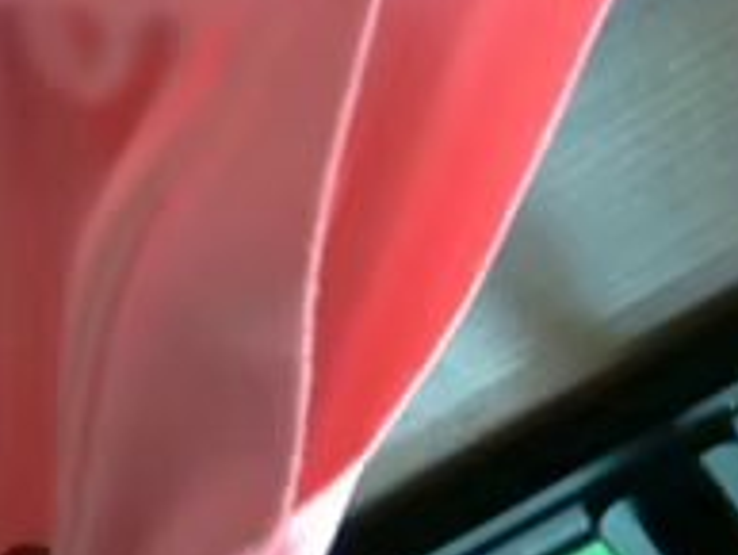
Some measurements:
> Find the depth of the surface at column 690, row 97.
31.6 cm
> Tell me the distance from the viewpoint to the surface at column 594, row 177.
32.2 cm
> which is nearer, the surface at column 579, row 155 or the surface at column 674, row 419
the surface at column 579, row 155
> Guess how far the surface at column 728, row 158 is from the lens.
33.4 cm
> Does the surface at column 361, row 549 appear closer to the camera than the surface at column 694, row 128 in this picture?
no
